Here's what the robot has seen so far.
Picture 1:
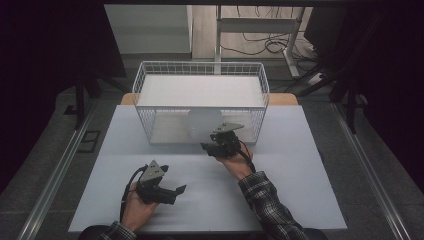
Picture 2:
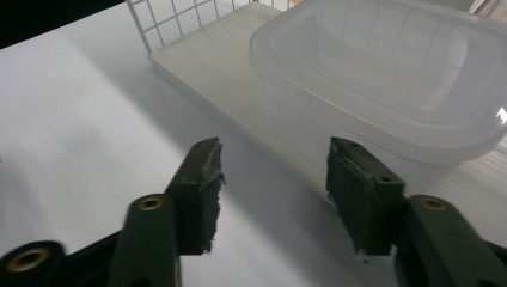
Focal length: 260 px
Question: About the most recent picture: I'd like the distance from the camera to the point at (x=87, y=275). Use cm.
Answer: 6.2 cm

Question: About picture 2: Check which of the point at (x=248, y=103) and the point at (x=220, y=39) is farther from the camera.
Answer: the point at (x=220, y=39)

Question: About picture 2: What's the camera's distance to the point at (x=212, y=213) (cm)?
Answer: 8.3 cm

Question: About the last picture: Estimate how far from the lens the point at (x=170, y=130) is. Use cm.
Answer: 21.6 cm

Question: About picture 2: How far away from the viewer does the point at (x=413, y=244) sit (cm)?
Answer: 6.4 cm

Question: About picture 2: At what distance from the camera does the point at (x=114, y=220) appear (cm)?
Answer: 17.1 cm

